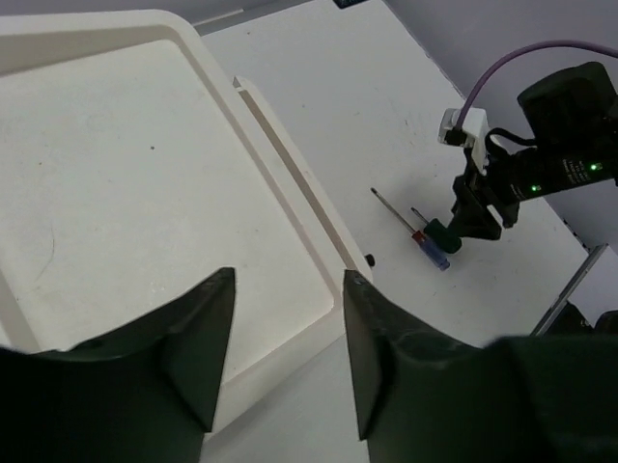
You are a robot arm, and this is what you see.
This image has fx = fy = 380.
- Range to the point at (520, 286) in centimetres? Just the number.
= 64.1
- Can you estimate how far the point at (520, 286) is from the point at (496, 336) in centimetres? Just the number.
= 10.9
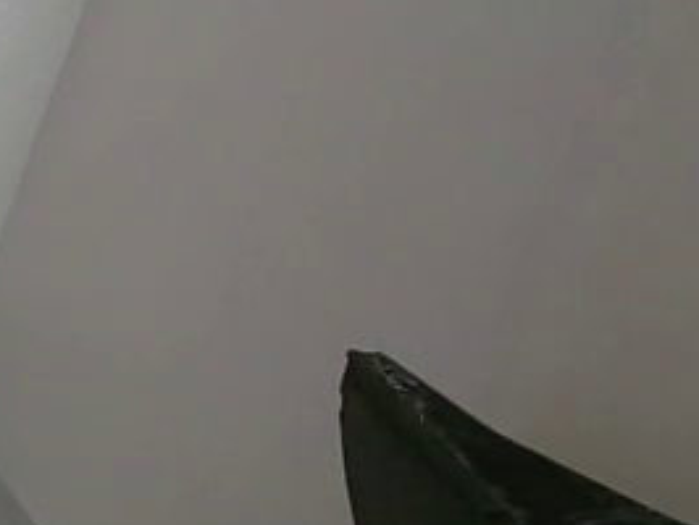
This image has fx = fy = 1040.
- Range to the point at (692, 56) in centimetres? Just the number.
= 15.8
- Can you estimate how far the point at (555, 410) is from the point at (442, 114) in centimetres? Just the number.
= 6.3
